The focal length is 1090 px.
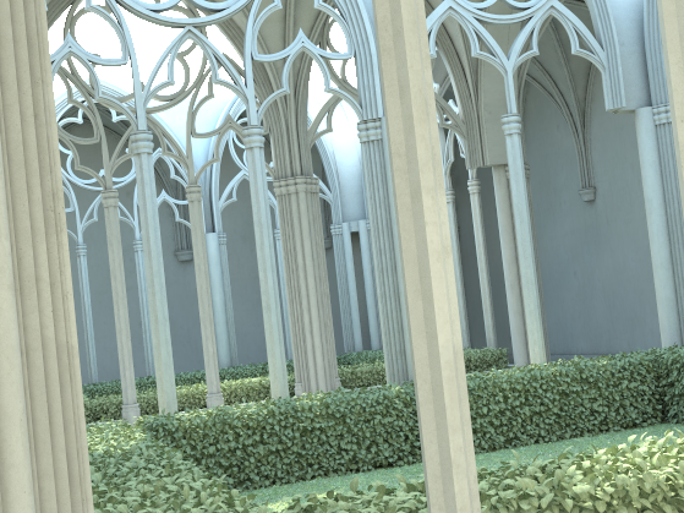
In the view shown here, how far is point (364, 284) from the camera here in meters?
26.8

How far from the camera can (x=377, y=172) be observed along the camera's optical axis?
13.0 metres

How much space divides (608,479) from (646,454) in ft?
2.39

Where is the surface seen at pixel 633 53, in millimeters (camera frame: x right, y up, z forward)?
(3876, 2704, 14294)

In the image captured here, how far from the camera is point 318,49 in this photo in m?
13.0

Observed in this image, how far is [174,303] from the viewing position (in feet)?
96.8

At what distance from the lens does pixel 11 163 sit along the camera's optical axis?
3.64m

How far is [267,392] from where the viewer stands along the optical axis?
17.6 meters

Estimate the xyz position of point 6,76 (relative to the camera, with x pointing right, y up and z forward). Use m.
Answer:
(-1.11, 0.60, 3.66)

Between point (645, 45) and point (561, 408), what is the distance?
5089 mm

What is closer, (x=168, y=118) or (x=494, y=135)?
(x=494, y=135)

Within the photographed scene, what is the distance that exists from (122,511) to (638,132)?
1072 cm

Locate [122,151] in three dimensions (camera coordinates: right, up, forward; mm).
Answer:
(-5862, 2823, 29462)

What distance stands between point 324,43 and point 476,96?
2738 millimetres

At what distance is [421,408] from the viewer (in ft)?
13.4

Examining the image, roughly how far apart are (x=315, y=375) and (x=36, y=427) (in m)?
13.7

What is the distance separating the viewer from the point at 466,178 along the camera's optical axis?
30.9 meters

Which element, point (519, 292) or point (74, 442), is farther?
point (519, 292)

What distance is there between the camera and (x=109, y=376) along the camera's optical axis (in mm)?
28849

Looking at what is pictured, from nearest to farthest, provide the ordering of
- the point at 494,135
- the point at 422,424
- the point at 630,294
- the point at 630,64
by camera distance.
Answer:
the point at 422,424
the point at 630,64
the point at 494,135
the point at 630,294

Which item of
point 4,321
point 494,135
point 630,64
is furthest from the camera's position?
point 494,135

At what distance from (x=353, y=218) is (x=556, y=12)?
13362 millimetres

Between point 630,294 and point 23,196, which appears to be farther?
point 630,294
